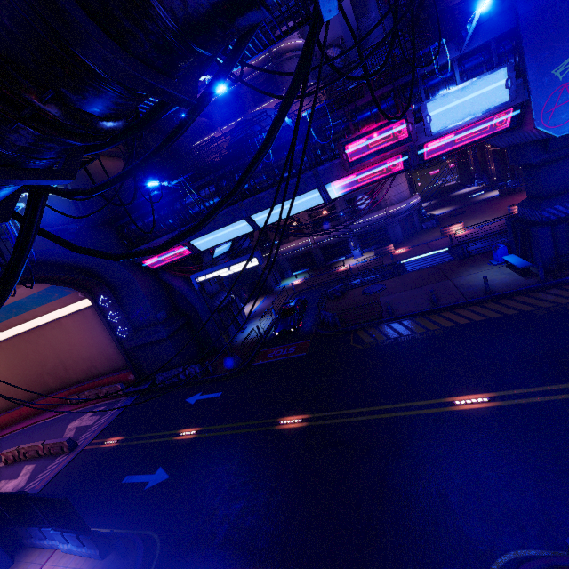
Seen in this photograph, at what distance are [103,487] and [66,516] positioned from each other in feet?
14.3

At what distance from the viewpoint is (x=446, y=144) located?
14.6 m

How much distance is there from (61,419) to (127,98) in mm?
30762

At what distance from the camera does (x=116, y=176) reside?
151 inches

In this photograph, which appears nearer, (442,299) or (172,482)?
(172,482)

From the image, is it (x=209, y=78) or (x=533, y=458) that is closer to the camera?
(x=209, y=78)

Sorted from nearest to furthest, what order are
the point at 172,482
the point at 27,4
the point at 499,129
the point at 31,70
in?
the point at 27,4 < the point at 31,70 < the point at 172,482 < the point at 499,129

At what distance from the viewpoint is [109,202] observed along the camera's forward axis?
5.62m

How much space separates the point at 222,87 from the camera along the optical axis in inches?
314

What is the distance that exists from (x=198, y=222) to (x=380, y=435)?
1067cm

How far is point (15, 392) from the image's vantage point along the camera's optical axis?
2714 centimetres

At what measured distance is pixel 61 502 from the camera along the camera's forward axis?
9867mm

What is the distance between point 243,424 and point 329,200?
13489 millimetres

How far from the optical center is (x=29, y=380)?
88.5 feet

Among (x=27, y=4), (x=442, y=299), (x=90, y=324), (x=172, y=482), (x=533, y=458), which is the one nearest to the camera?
(x=27, y=4)

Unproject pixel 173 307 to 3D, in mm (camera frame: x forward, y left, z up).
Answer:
(24031, 9350, -1915)

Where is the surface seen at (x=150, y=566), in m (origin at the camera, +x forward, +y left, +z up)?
(9.47, 4.45, -9.39)

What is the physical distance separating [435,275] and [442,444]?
15.5m

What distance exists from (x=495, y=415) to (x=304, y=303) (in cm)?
1663

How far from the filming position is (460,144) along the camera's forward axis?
1470cm

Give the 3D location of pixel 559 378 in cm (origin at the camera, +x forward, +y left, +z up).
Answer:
(1024, -991, -338)

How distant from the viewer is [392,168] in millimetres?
15695

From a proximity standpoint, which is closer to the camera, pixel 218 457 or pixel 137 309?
pixel 218 457
